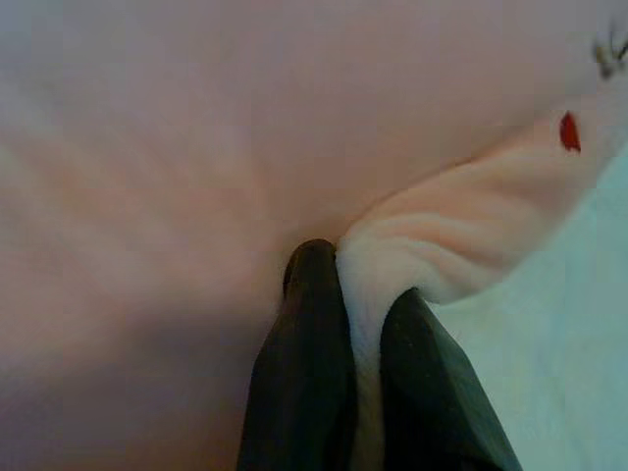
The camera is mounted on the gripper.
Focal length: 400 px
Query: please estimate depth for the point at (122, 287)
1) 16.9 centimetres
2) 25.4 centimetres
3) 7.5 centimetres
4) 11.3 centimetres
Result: 3
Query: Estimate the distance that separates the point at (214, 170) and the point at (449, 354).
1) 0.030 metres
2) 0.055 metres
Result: 2
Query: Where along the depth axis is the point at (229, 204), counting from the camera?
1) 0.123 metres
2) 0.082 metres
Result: 2
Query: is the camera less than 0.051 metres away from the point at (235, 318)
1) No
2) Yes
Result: 1
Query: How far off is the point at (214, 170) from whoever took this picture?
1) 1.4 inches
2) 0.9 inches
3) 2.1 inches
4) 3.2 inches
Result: 4
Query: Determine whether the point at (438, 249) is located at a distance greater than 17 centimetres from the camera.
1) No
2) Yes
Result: 1
